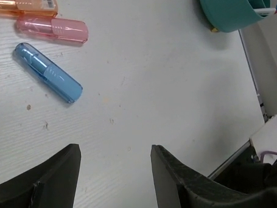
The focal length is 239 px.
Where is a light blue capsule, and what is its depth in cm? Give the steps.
Pixel: (47, 80)
Edge pixels: (17, 45), (78, 97)
Span in pixels = sqrt((78 - 17)^2 + (97 - 45)^2) = 80 px
Real span ≈ 8.5 cm
Depth = focal length * real span / span in pixels = 239 * 8.5 / 80 = 25.4 cm
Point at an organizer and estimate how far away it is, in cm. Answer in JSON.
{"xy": [229, 1], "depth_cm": 43.8}
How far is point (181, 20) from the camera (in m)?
0.452
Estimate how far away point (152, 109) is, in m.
0.371
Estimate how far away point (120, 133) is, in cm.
32.7
